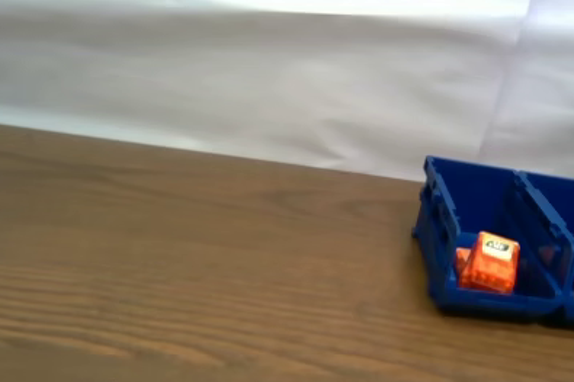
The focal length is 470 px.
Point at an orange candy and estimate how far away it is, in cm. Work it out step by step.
Position in the image: (488, 273)
Endpoints: (469, 259), (517, 266)
Apparent size = √((517 − 469)² + (266 − 259)²) = 49 px
Physical size ≈ 3.9 cm
Depth = focal length × physical size / apparent size = 470 × 3.9 / 49 = 37.4 cm
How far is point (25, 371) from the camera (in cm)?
28.7
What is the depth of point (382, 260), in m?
0.45
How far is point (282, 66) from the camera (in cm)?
54.1
